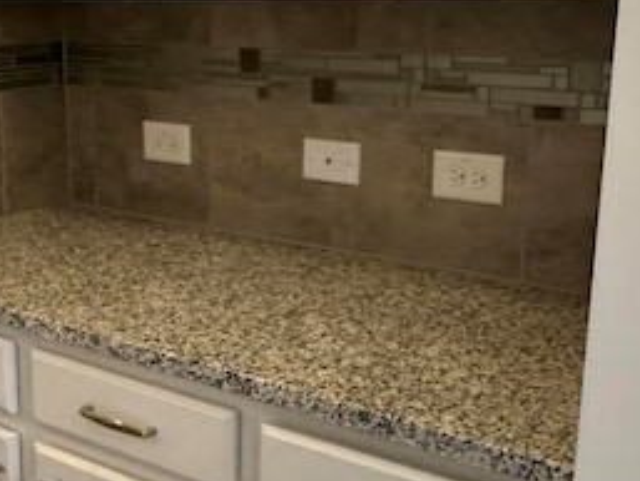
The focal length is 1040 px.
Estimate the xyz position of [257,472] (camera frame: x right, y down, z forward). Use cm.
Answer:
(-9, 32, 143)

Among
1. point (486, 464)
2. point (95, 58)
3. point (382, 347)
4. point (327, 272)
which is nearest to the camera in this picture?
point (486, 464)

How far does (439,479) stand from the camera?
1262 millimetres

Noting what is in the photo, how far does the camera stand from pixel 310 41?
1.96 meters

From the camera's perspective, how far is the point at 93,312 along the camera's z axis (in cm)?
160

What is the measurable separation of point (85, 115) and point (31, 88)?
0.46ft

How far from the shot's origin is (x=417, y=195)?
6.23 ft

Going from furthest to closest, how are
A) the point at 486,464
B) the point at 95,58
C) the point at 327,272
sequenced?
the point at 95,58, the point at 327,272, the point at 486,464

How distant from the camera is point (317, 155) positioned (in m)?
1.99

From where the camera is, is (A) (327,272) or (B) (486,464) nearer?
(B) (486,464)

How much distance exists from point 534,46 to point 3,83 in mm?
1116

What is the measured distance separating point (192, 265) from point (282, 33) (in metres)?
0.48

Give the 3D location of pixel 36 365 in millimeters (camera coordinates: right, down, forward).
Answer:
(-459, 202, 1636)

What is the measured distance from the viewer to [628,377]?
2.84 feet

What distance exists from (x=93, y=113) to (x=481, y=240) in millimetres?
953

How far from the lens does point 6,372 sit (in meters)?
1.67

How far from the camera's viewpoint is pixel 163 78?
7.11ft

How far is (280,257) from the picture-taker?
6.45 ft

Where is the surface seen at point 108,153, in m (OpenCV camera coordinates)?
(-0.48, -0.20, 2.29)

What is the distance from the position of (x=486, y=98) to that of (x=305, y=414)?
2.31ft

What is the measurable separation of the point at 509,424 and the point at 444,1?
2.78 ft
